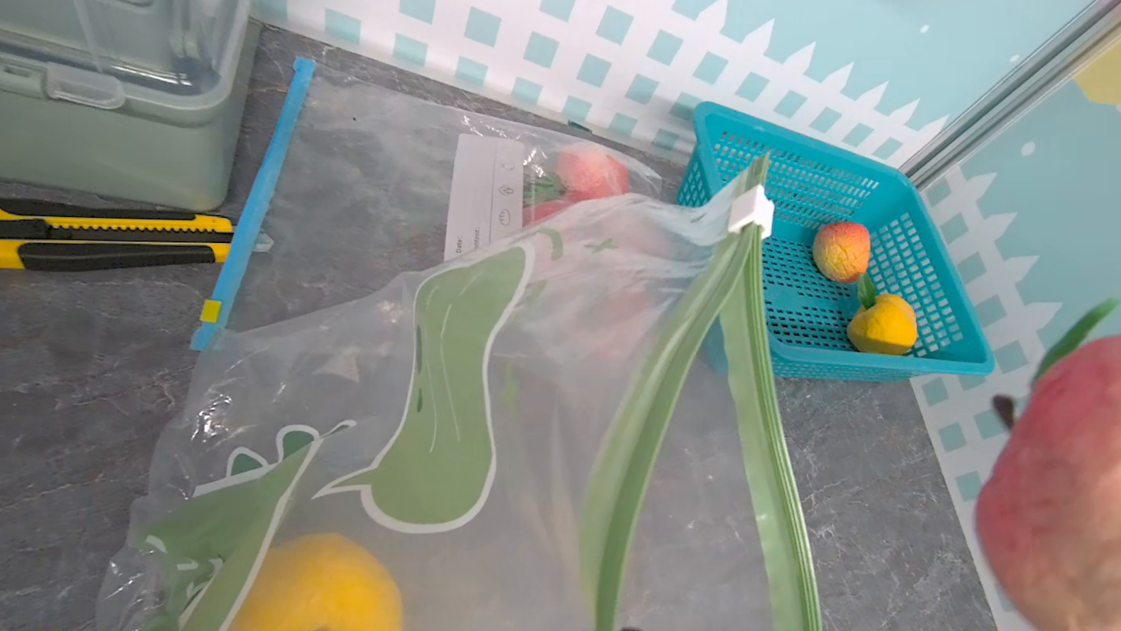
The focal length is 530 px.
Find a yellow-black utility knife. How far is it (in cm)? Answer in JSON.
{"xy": [168, 241], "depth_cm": 33.3}
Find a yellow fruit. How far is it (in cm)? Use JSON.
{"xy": [882, 330], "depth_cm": 60.4}
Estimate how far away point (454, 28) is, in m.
0.512
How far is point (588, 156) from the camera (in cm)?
45.7
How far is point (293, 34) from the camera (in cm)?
45.4
